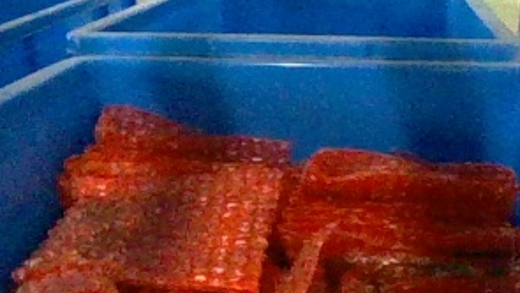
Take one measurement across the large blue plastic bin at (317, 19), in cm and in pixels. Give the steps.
Actual span ≈ 35.2 cm
Endpoints: (106, 17), (501, 21)
Apparent span = √((501 − 106)² + (21 − 17)²) = 395 px
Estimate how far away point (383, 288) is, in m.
0.402
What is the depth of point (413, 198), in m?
0.436
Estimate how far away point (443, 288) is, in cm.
41.0
